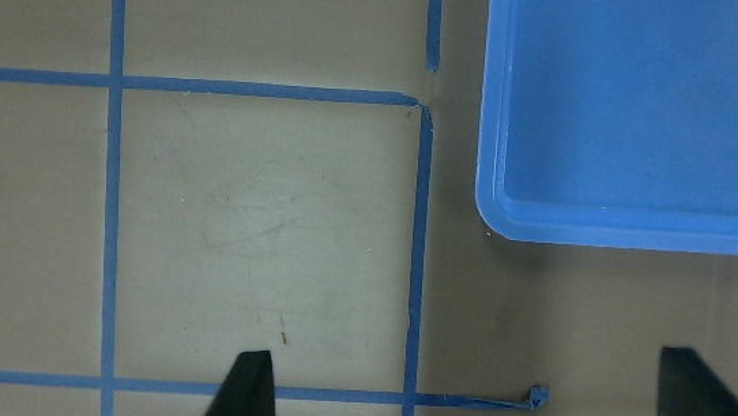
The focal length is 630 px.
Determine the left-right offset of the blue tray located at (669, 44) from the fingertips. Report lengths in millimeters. 177 millimeters right
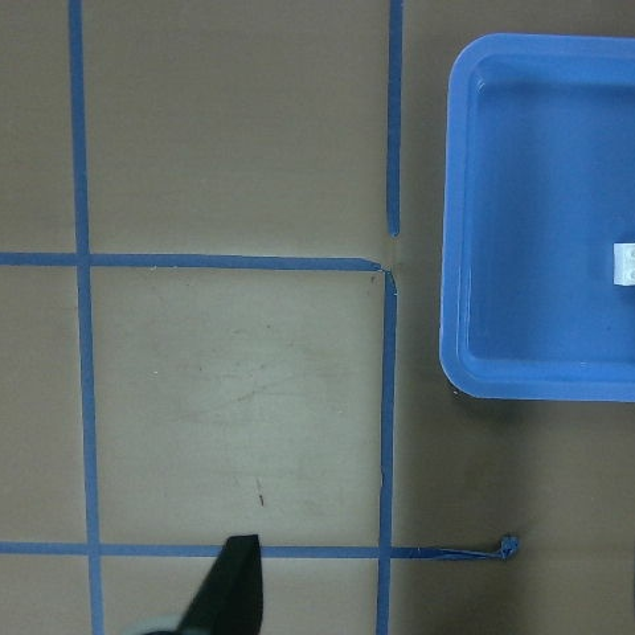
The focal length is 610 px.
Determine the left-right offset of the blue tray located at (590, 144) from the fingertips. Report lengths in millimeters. 129 millimeters right
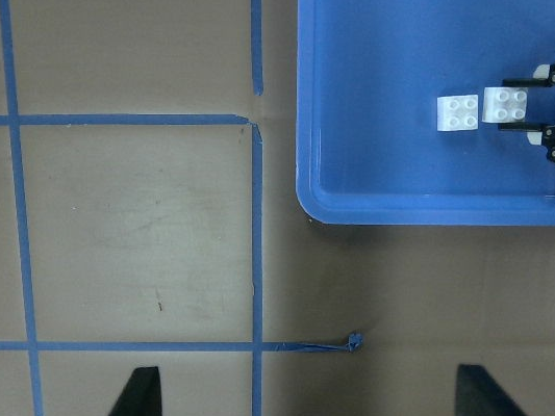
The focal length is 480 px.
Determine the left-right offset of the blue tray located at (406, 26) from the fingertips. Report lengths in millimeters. 111 millimeters right
